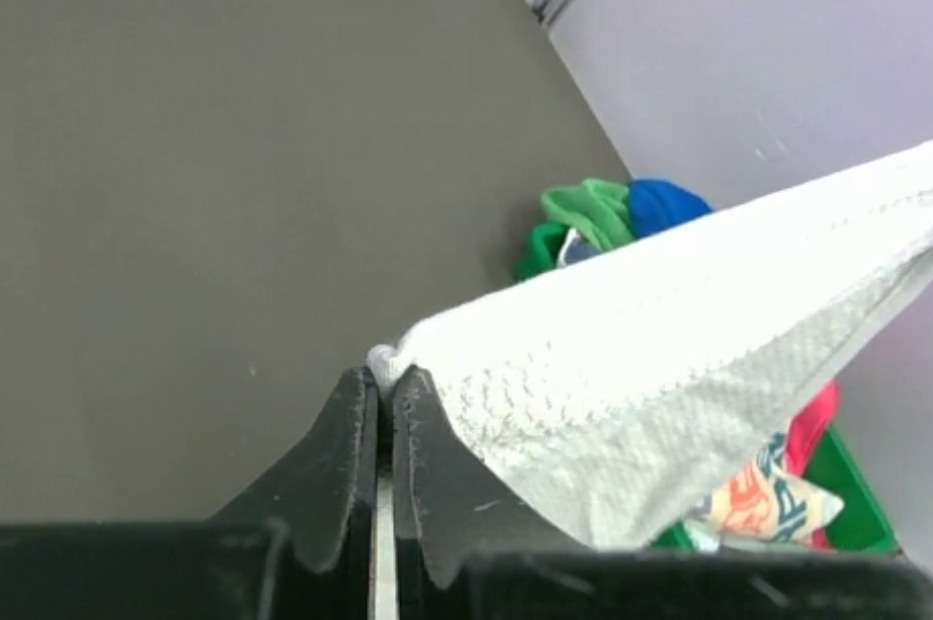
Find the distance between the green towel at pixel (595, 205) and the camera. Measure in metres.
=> Estimated at 0.742m.
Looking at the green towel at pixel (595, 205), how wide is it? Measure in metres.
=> Around 0.070m across.
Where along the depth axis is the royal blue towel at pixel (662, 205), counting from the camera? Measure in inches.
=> Roughly 29.8in from the viewpoint.
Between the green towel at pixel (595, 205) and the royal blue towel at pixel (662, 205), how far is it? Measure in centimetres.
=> 7.0cm
